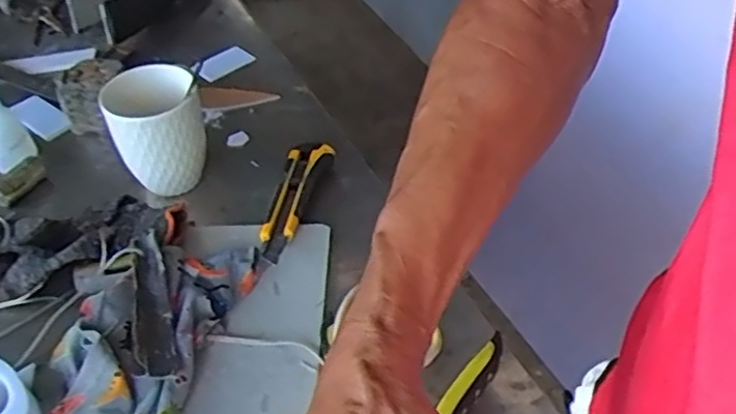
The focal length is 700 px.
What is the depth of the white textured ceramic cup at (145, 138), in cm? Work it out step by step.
Edges: (158, 64), (158, 196)
True span ≈ 12.2 cm
Span in the image = 196 - 64 = 132 px
Distance = focal length × true span / span in the image = 700 × 12.2 / 132 = 64.7 cm
